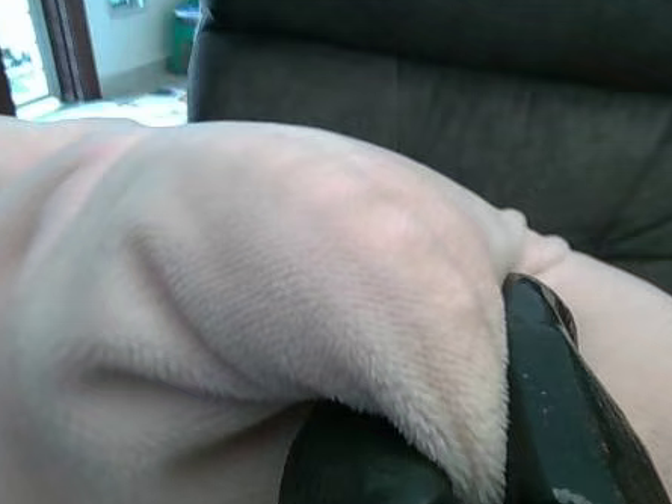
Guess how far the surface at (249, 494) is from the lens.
~77 mm.
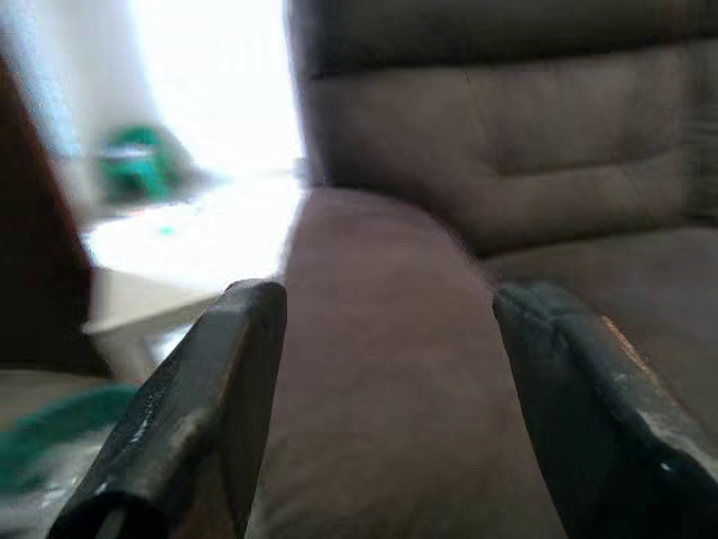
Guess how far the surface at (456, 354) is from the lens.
~326 mm.
